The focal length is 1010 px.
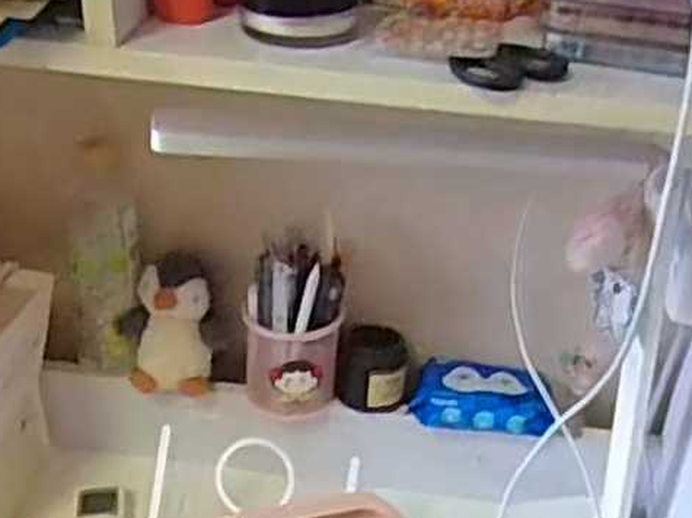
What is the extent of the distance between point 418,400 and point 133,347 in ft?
0.867

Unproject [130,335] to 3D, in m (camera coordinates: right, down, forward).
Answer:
(-0.194, 0.069, 0.920)

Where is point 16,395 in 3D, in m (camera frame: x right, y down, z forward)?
(-0.283, 0.118, 0.882)

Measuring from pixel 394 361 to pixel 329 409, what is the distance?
0.080 metres

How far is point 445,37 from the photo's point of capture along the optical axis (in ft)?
1.801

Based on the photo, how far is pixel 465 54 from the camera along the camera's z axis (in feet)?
1.744

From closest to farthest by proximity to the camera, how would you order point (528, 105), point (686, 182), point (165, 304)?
point (528, 105) < point (686, 182) < point (165, 304)

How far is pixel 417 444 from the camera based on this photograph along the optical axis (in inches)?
35.98

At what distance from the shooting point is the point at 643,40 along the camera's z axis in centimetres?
53.6

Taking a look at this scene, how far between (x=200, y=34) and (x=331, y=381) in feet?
1.376

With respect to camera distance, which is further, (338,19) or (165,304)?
(165,304)

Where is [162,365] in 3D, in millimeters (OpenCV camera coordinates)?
(-164, 96, 909)

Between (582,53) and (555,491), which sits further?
(555,491)

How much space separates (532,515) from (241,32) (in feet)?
1.771

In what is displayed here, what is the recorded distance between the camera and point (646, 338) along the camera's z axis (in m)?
0.738

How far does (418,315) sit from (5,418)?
1.217 ft

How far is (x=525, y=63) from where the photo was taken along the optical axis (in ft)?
1.721

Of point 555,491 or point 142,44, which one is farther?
point 555,491

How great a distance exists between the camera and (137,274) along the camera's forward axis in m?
0.901

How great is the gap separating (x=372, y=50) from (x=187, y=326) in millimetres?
419

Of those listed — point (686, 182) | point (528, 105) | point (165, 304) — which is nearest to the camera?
point (528, 105)

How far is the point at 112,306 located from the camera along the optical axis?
901 millimetres

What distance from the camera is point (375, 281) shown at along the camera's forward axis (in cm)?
92.3
